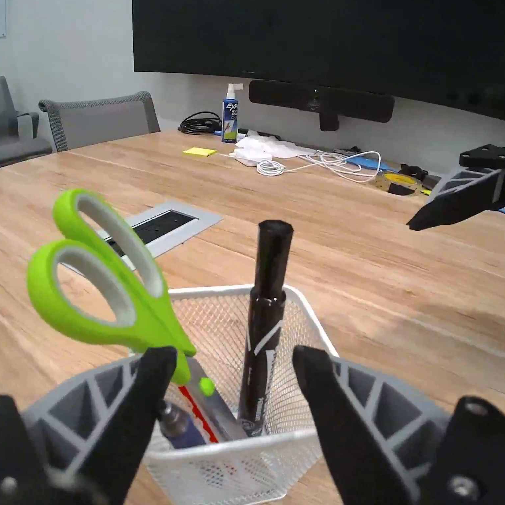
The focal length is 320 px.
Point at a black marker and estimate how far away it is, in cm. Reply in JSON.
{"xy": [267, 302], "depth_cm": 15.0}
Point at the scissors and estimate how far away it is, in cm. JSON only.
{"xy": [147, 323], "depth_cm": 14.0}
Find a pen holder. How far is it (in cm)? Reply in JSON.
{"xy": [250, 471], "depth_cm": 13.2}
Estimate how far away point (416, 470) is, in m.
0.063
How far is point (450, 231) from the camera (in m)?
0.574
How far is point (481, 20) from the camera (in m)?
0.642
